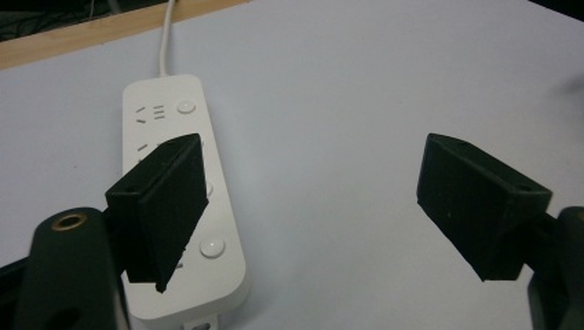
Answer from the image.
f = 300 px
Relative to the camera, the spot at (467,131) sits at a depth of 30.0 centimeters.
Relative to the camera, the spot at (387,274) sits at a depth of 20.9 centimeters.
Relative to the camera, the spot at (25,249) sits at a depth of 20.3 centimeters.
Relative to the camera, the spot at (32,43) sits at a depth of 37.1 centimeters.
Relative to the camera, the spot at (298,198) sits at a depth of 24.2 centimeters.
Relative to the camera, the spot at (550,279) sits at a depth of 6.5 centimeters.
